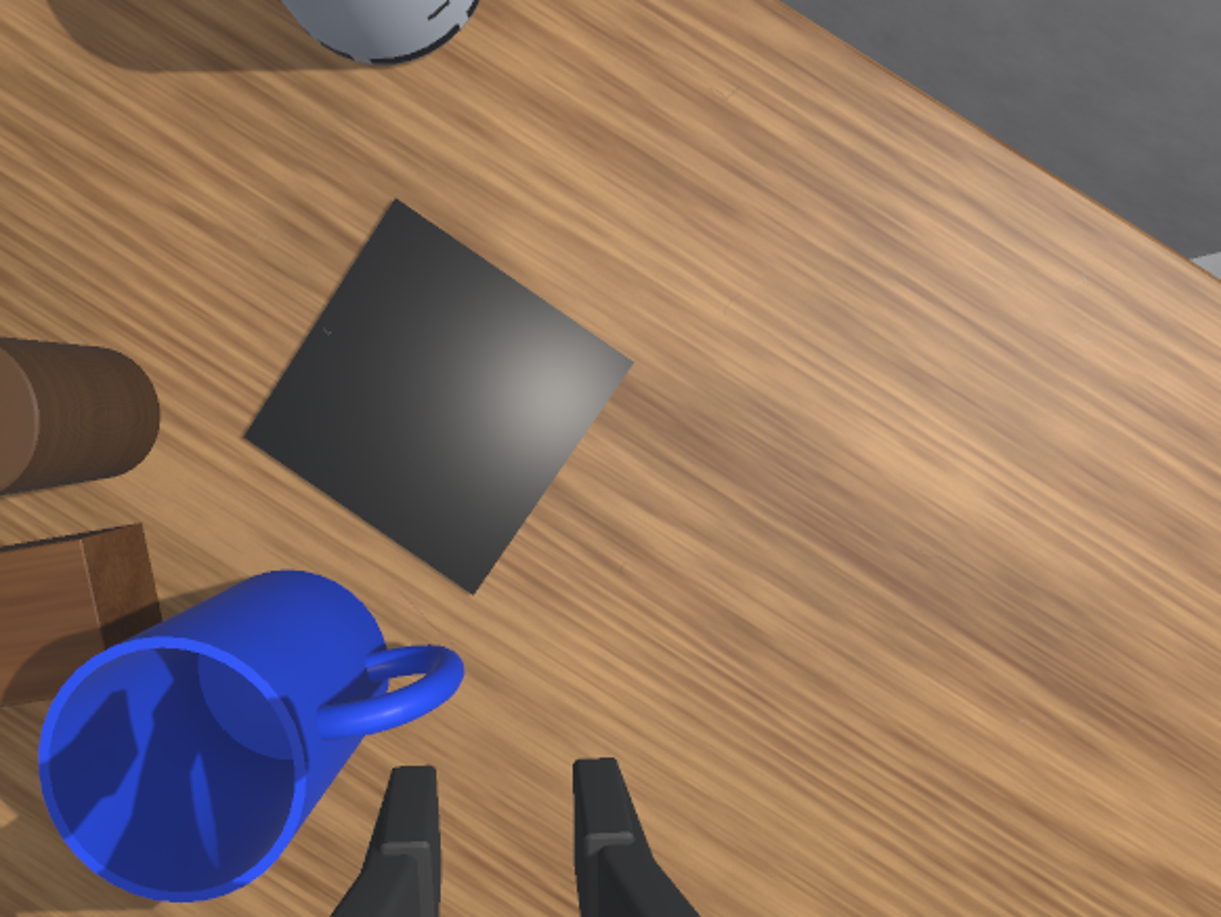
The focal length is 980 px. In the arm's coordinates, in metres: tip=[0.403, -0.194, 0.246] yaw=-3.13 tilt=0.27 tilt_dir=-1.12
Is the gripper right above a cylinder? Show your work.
Cylinder: pixel (13, 414)
Going straight down, the gripper lands at: (563, 572)
Gap right in the picture ≈ -0.152 m
Gap up in the picture ≈ 0.061 m
Picture right, in the arm's axes = (cos(yaw), sin(yaw)) = (cos(-3.13), sin(-3.13)) = (-1.000, -0.012)
Picture up, in the arm's axes = (-sin(yaw), cos(yaw)) = (0.012, -1.000)
Move = gap right × picture right + gap up × picture up = -0.152 × (-1.000, -0.012) + 0.061 × (0.012, -1.000) = (0.153, -0.059) m
Goal = tip + move = (0.403, -0.194) + (0.153, -0.059) = (0.556, -0.253) m
Length of the move = √(0.153² + (-0.059)²) = 0.164 m
Lined up (within 0.02 m)? 0.164 ≥ 0.02, so no
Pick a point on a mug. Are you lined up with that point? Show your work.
Mug: pixel (208, 745)
Going straight down, the gripper lands at: (563, 572)
Gap right in the picture ≈ -0.127 m
Gap up in the picture ≈ -0.058 m
Picture right, in the arm's axes = (cos(yaw), sin(yaw)) = (cos(-3.13), sin(-3.13)) = (-1.000, -0.012)
Picture up, in the arm's axes = (-sin(yaw), cos(yaw)) = (0.012, -1.000)
Move = gap right × picture right + gap up × picture up = -0.127 × (-1.000, -0.012) + (-0.058) × (0.012, -1.000) = (0.126, 0.060) m
Goal = tip + move = (0.403, -0.194) + (0.126, 0.060) = (0.529, -0.134) m
Length of the move = √(0.126² + 0.060²) = 0.140 m
Lined up (within 0.02 m)? 0.140 ≥ 0.02, so no
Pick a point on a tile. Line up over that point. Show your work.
Tile: pixel (437, 397)
Going straight down, the gripper lands at: (563, 572)
Gap right in the picture ≈ -0.042 m
Gap up in the picture ≈ 0.063 m
Picture right, in the arm's axes = (cos(yaw), sin(yaw)) = (cos(-3.13), sin(-3.13)) = (-1.000, -0.012)
Picture up, in the arm's axes = (-sin(yaw), cos(yaw)) = (0.012, -1.000)
Move = gap right × picture right + gap up × picture up = -0.042 × (-1.000, -0.012) + 0.063 × (0.012, -1.000) = (0.043, -0.062) m
Goal = tip + move = (0.403, -0.194) + (0.043, -0.062) = (0.446, -0.256) m
Length of the move = √(0.043² + (-0.062)²) = 0.075 m
Lined up to begin with (within 0.02 m)? 0.075 ≥ 0.02, so no
